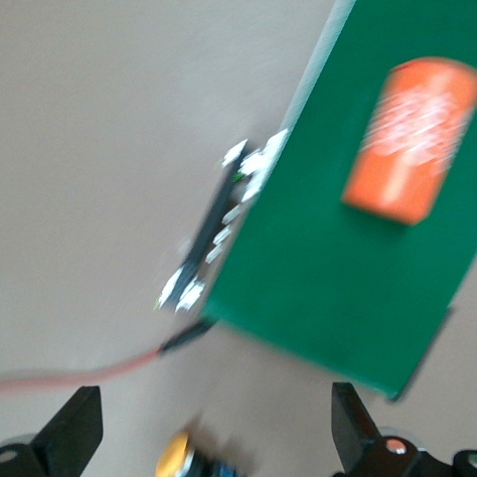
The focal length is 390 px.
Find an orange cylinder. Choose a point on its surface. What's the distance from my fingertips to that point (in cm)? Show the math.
Where the fingertips would meet: at (219, 393), depth ≈ 16.4 cm
Orange cylinder: at (432, 95), depth ≈ 21.9 cm
Forward = object depth - fingertip depth = 21.9 - 16.4 = 5.5 cm
Right of the fingertips ≈ 11.7 cm
Down from the fingertips ≈ -14.8 cm
Straight-line distance = sqrt(forward^2 + right^2 + down^2) = sqrt(5.5^2 + 11.7^2 + (-14.8)^2) = 19.7 cm
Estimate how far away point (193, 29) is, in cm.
30.3
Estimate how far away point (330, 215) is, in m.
0.250
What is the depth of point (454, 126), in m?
0.224
